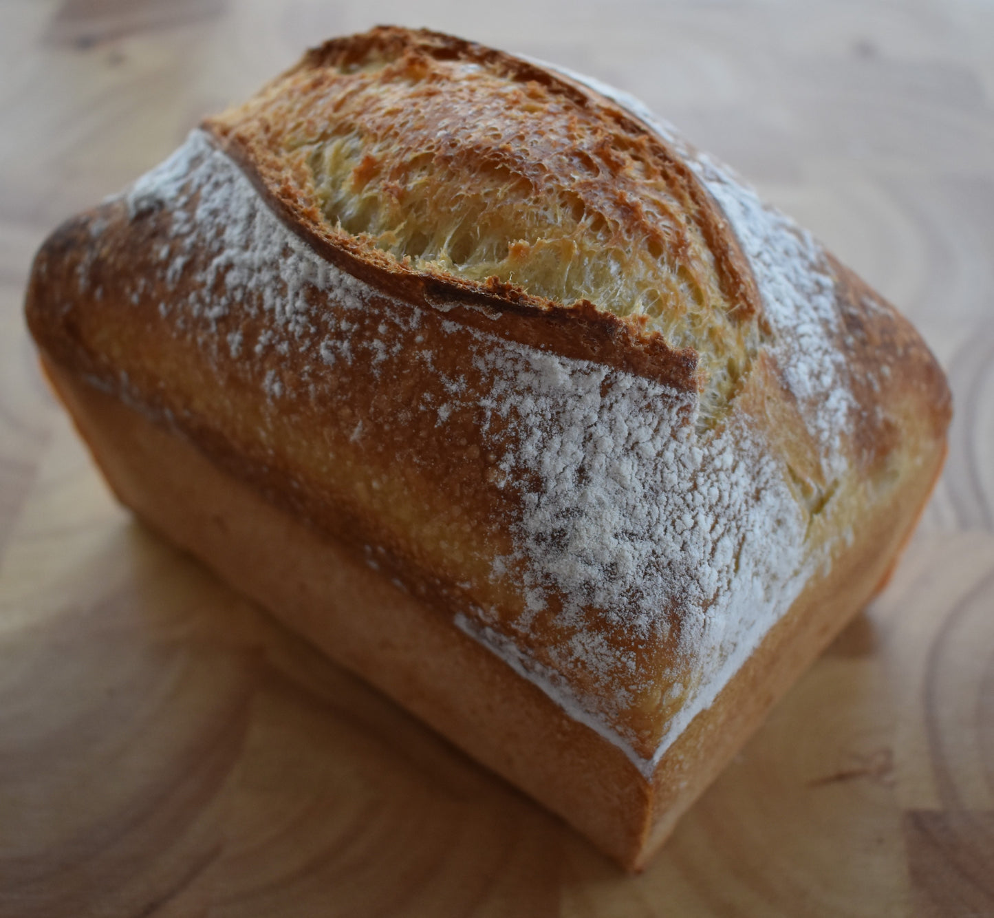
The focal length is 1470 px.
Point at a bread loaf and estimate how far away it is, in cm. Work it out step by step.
Pixel: (500, 411)
Edge pixels: (111, 202), (855, 605)
Size in pixels = √((855 − 111)² + (605 − 202)²) = 846 px
Physical size ≈ 18.0 cm
Distance from the camera = focal length × physical size ÷ size in pixels = 1470 × 18.0 ÷ 846 = 31.3 cm
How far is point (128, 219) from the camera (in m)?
0.35
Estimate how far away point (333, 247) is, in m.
0.31
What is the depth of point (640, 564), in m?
0.29
